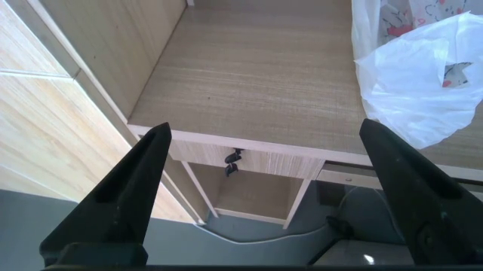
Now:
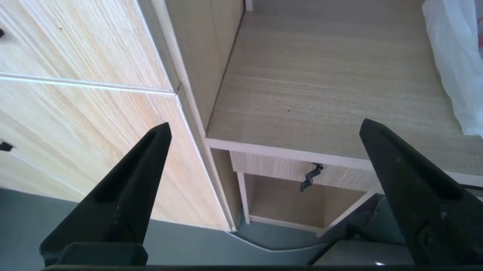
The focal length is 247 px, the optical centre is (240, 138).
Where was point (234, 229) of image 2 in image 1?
[201, 222]
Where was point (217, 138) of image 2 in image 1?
[139, 125]
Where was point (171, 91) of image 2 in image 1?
[68, 76]
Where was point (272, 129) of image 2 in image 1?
[189, 115]
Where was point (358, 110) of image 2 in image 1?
[275, 97]
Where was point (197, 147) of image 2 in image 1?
[120, 133]
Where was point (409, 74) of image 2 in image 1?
[330, 64]
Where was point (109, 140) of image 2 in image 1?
[41, 128]
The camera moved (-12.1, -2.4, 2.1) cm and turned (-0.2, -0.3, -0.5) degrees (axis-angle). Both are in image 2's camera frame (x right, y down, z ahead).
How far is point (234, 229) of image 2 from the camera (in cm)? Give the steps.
In image 1: (201, 222)
Lens distortion: small
Corrected for the turn = (201, 222) rotated by (0.2, 0.3, 0.5) degrees = (202, 221)
Disparity in x = 202 - 234 = -32 px
Pixels from centre = 202 - 240 = -38 px
Depth = (focal length × move right - pixels from centre × move ahead) / disparity = (247 × (-12.1) - (-38) × 2.1) / (-32) = (-2988.7 - (-79.8)) / (-32) = -2908.9 / (-32) = 90.9 cm
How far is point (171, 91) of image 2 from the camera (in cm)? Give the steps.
In image 1: (68, 76)
Lens distortion: small
Corrected for the turn = (68, 76) rotated by (0.2, 0.3, 0.5) degrees = (70, 74)
Disparity in x = 70 - 171 = -101 px
Pixels from centre = 70 - 240 = -170 px
Depth = (focal length × move right - pixels from centre × move ahead) / disparity = (247 × (-12.1) - (-170) × 2.1) / (-101) = (-2988.7 - (-357)) / (-101) = -2631.7 / (-101) = 26.1 cm
